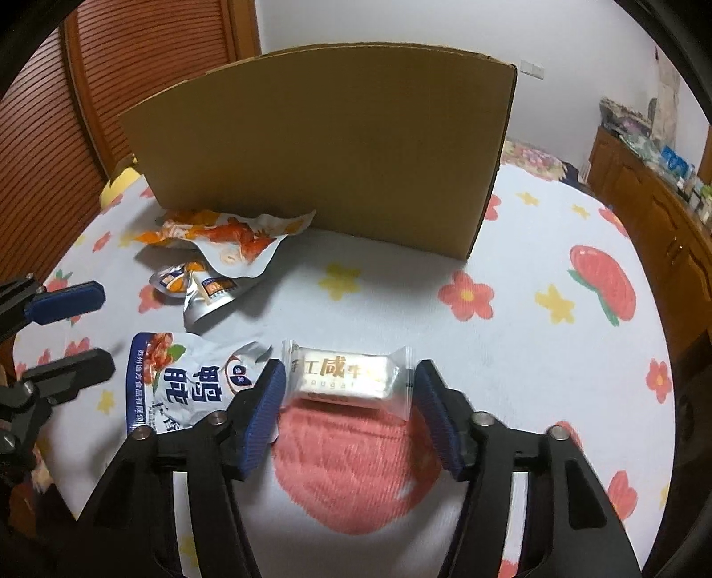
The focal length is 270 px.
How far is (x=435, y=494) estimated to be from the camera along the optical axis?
0.090m

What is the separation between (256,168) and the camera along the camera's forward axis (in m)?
0.157

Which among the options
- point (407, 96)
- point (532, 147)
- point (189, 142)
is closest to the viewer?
point (407, 96)

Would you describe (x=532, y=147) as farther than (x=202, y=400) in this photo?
Yes

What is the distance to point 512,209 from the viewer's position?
0.197 m

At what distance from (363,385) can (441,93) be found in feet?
0.424

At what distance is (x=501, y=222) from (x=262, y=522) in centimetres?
24.5

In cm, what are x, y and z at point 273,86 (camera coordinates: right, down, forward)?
(-3.9, -10.6, 10.6)

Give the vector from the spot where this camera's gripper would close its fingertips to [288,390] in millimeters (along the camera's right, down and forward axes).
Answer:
(-28, 6, -14)

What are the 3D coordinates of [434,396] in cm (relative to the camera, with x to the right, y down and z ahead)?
(3.0, 3.6, 8.8)

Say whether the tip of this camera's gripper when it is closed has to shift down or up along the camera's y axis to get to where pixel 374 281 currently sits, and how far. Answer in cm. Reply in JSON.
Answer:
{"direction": "up", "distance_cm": 4.4}

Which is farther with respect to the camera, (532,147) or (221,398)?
(532,147)

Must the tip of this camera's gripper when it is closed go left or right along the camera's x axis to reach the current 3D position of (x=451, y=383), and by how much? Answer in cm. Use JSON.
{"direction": "right", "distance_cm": 4.8}

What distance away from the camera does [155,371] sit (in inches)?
4.51

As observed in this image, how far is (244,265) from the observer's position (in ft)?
0.466

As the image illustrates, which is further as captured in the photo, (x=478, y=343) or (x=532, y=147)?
(x=532, y=147)

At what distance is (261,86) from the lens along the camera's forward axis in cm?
10.7

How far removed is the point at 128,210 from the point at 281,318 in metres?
0.296

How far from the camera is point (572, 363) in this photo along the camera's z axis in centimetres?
11.5

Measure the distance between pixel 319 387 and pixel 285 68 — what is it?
0.493 ft

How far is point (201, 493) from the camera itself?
45 mm

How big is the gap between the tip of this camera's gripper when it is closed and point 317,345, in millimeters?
22

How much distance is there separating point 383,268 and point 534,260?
0.369ft

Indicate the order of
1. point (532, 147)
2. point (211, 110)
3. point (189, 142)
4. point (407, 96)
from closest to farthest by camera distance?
point (407, 96) → point (211, 110) → point (189, 142) → point (532, 147)

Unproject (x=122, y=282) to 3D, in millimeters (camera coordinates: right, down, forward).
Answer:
(-197, -11, 178)

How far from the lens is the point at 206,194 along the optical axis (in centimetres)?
19.5

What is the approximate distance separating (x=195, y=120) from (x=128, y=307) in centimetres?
14.6
